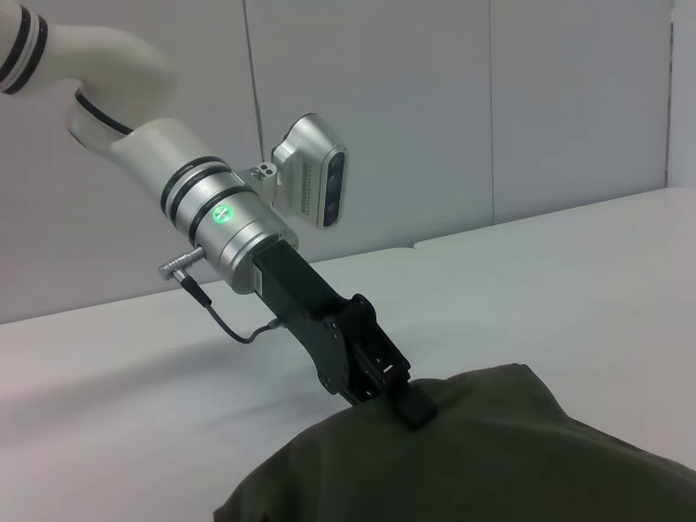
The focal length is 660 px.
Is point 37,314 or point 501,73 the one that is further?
point 501,73

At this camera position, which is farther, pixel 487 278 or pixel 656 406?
pixel 487 278

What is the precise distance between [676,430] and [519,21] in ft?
2.544

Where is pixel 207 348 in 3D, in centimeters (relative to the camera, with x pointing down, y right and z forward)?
(8.5, -14.6, 65.4)

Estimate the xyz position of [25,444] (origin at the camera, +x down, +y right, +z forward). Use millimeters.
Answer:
(134, -242, 490)

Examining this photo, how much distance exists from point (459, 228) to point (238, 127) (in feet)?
1.293

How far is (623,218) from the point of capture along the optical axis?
104.8 cm

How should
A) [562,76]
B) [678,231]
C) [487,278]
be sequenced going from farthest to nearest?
[562,76] → [678,231] → [487,278]

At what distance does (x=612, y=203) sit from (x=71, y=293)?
0.875 m

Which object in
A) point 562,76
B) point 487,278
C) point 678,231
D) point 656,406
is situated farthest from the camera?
point 562,76

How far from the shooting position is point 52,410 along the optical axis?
545 mm

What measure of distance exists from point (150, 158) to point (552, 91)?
78.5 centimetres

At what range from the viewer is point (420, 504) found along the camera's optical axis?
335mm

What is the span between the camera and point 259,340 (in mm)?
661

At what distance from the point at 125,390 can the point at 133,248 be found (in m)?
0.316

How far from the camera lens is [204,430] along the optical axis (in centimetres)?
48.8

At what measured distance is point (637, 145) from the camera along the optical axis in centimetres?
118.7

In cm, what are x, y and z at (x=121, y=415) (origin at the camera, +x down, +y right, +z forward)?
(12.1, -18.4, 52.3)

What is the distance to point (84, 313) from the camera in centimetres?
80.4

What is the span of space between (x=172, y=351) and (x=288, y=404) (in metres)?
0.195

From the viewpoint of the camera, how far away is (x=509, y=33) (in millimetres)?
1023

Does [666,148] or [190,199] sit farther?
[666,148]

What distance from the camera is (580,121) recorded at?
1121mm
